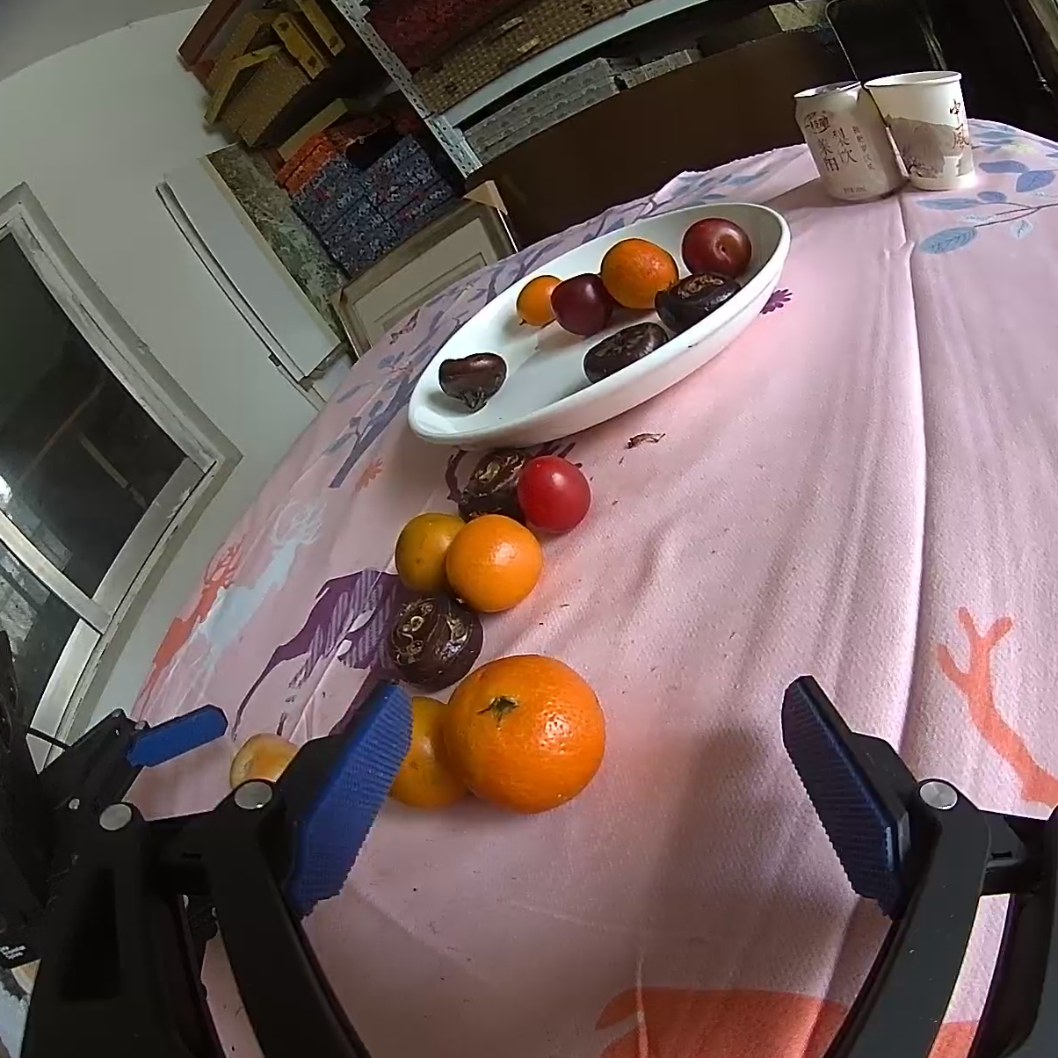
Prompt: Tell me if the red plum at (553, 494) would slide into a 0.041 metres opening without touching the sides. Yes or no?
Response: yes

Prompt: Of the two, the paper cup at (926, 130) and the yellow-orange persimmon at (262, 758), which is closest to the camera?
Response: the yellow-orange persimmon

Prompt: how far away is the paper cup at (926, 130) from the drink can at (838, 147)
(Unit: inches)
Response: ~2.7 inches

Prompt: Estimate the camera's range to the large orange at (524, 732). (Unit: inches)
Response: ~4.9 inches

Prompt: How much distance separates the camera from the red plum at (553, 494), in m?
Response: ~0.207 metres

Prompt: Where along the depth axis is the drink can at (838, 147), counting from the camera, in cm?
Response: ~27.8 centimetres

